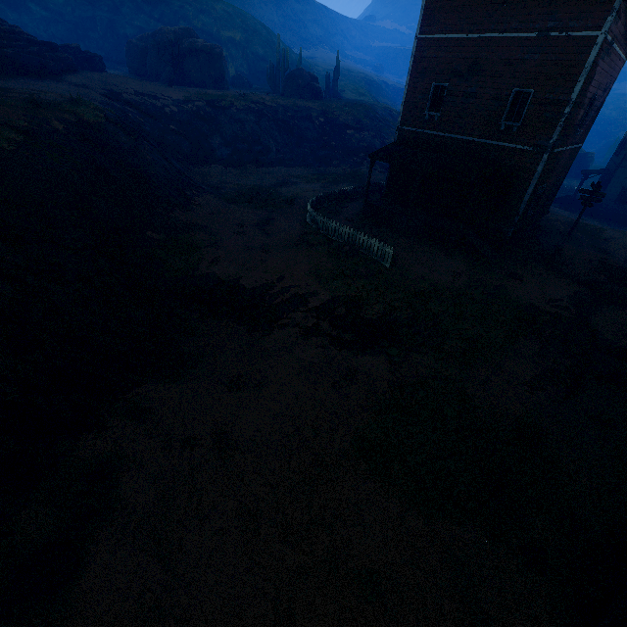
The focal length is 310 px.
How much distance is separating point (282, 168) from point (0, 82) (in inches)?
795

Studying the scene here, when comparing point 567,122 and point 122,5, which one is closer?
point 567,122

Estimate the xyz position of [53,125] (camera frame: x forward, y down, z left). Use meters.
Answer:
(14.73, -8.82, 12.22)

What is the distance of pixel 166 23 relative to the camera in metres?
47.6

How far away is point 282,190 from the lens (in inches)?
967

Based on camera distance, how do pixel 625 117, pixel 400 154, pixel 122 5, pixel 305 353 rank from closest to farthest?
pixel 305 353 → pixel 400 154 → pixel 122 5 → pixel 625 117

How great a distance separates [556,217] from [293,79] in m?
33.4

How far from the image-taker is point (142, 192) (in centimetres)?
1609

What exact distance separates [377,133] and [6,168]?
34.7 m

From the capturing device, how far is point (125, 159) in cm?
1666

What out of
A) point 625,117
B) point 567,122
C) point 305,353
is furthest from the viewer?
point 625,117

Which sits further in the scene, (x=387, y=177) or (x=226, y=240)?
(x=387, y=177)

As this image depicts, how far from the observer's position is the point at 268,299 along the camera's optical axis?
13.7m

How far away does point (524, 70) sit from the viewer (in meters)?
13.7

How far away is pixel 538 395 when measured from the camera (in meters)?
11.6

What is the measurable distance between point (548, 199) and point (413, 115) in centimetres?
1020

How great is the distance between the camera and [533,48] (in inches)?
521

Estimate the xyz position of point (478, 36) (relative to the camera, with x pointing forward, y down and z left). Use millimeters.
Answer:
(14352, -12670, -7557)

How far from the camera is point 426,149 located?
57.5 ft

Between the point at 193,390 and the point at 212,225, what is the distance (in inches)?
396

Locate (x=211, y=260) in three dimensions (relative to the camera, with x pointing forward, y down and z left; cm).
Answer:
(1502, -256, 491)

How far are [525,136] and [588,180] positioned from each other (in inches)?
2170

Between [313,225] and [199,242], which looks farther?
[313,225]
